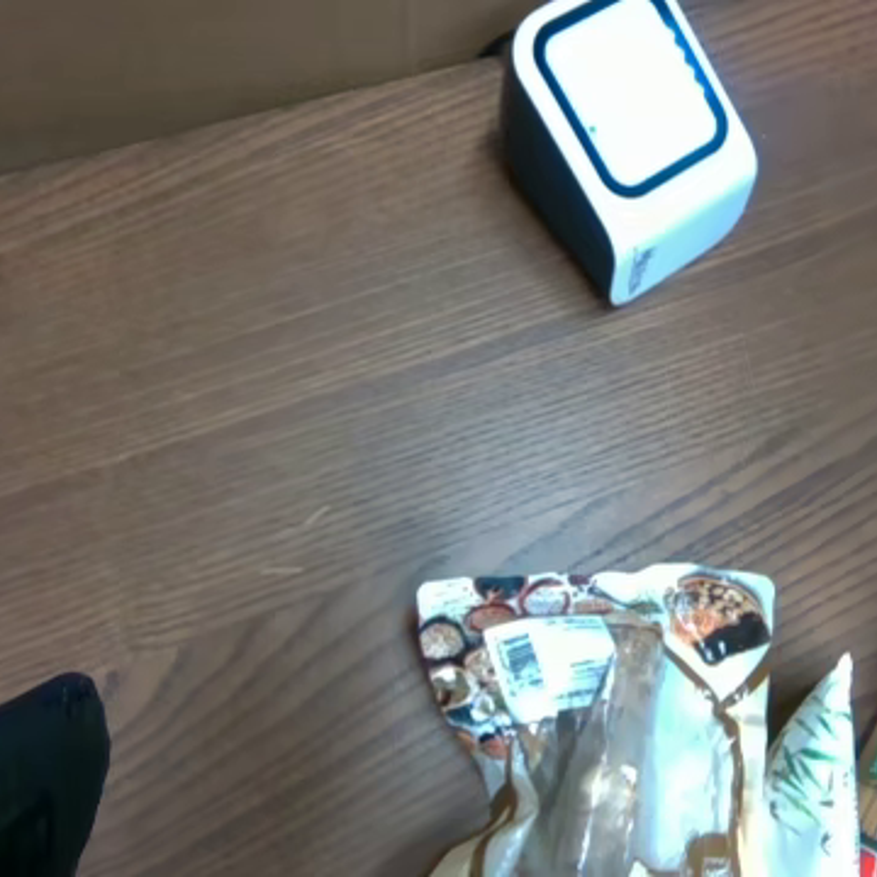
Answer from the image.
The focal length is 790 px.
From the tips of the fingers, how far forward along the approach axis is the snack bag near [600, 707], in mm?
I'd say 162 mm.
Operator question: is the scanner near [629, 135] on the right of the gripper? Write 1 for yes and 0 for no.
1
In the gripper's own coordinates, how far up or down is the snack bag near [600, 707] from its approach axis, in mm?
Move 158 mm down.
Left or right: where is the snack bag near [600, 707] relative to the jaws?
I'd say right.
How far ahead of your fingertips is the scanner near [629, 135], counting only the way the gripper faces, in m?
Roughly 0.304 m ahead of the tips.
